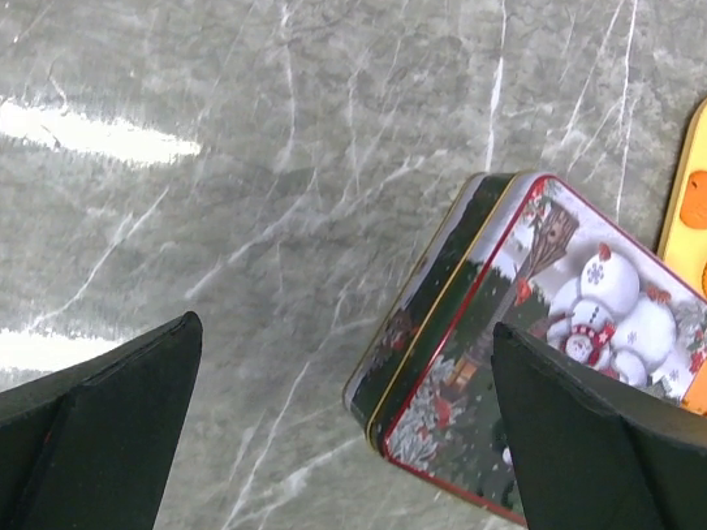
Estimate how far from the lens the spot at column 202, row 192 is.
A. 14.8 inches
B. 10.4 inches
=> B
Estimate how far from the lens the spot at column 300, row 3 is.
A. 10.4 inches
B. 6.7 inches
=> A
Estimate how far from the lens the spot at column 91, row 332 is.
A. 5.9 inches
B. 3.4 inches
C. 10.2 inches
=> C
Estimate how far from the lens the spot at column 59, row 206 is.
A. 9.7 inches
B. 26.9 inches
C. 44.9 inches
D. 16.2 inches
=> A
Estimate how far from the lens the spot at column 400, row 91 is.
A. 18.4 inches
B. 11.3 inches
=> B
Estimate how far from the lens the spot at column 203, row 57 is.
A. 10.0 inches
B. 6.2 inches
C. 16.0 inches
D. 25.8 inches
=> A
